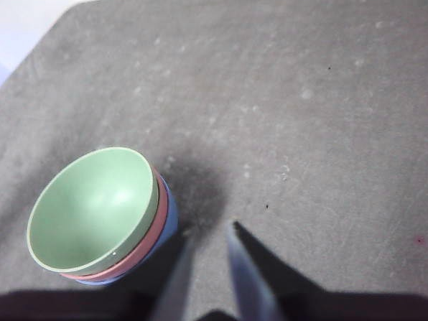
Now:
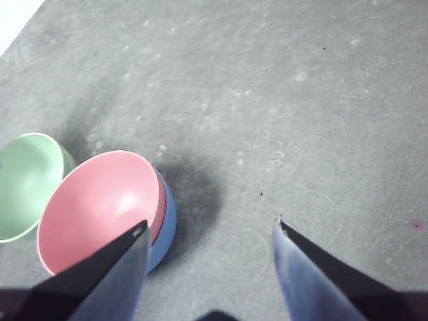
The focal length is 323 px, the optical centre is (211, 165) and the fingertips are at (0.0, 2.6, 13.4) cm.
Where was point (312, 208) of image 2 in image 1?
[317, 221]
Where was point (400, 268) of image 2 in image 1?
[403, 282]
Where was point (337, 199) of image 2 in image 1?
[341, 213]
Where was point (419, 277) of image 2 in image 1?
[421, 291]
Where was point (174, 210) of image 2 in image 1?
[175, 216]
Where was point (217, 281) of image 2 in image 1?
[222, 291]
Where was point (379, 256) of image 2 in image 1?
[383, 270]
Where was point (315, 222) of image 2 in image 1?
[320, 235]
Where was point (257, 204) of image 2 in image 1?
[263, 216]
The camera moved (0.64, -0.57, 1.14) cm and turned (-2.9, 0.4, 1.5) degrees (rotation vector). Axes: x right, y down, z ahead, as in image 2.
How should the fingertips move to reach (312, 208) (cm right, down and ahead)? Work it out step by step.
Match in image 1: (317, 221)
Lens distortion: small
Without the rotation = (317, 221) rotated by (2.9, -0.4, -1.5) degrees = (315, 201)
Shift in y = 201 - 208 = -7 px, too small to triangulate
Depth ~ 35.8 cm
Right of the camera = (x - centre x) * depth / focal length = (312 - 211) * 35.8 / 323 = 11.2 cm
Down from the camera = (y - centre y) * depth / focal length = (208 - 165) * 35.8 / 323 = 4.8 cm
From the fingertips = (right, down, depth) - fingertips = (11.2, 4.8, 35.8) - (0.0, 2.6, 13.4) = (11.2, 2.2, 22.4) cm
Between the fingers? no
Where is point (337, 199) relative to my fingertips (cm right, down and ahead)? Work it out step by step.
Match in image 1: (341, 213)
Lens distortion: small
Without the rotation = (341, 213) rotated by (2.9, -0.4, -1.5) degrees = (339, 193)
Shift in y = 193 - 199 = -6 px, too small to triangulate
Depth ~ 35.4 cm
Right of the camera ~ 13.6 cm
Down from the camera ~ 3.7 cm
From the fingertips = (right, down, depth) - fingertips = (13.6, 3.7, 35.4) - (0.0, 2.6, 13.4) = (13.6, 1.1, 22.0) cm
Between the fingers? no
